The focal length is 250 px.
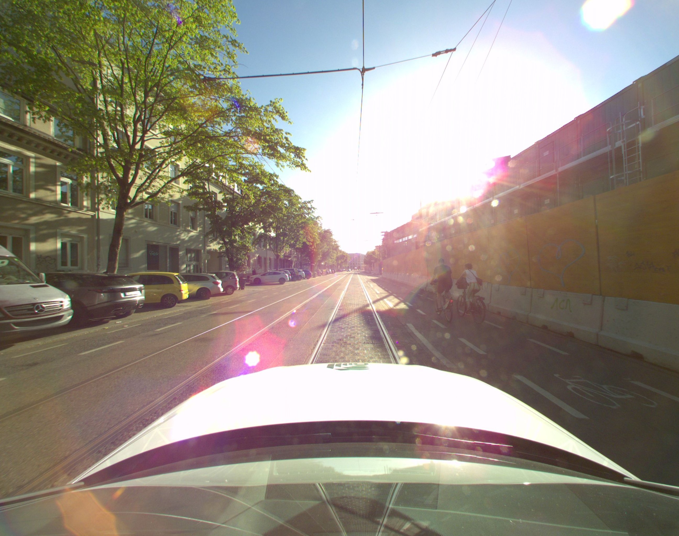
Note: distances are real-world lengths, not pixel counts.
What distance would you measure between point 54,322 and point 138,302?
271 centimetres

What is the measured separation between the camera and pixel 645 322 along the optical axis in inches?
169

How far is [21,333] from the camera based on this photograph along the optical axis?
5.51 metres

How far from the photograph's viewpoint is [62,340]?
21.3ft

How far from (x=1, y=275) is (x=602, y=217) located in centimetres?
1324

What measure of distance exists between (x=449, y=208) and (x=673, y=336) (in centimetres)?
2403

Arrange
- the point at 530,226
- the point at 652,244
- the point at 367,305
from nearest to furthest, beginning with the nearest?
the point at 652,244, the point at 530,226, the point at 367,305

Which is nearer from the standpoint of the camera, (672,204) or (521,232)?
(672,204)

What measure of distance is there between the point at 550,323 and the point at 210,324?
29.6 feet

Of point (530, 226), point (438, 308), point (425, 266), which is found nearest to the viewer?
point (530, 226)

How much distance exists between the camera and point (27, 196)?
37.0 ft

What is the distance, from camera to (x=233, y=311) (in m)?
9.93

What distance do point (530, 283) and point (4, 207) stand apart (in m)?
19.7

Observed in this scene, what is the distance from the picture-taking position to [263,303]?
39.5ft

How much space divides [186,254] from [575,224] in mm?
24850

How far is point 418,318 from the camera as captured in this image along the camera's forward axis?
25.5 ft

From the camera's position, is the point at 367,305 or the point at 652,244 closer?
the point at 652,244

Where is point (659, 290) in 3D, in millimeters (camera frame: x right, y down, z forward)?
(5125, 386, 4134)

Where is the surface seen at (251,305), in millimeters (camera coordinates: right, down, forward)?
(-4119, 1719, 11272)

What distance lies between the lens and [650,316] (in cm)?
425

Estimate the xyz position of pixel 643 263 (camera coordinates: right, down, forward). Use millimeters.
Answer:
(5109, -43, 4334)

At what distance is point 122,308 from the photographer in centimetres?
832

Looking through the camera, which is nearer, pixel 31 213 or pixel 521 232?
pixel 521 232
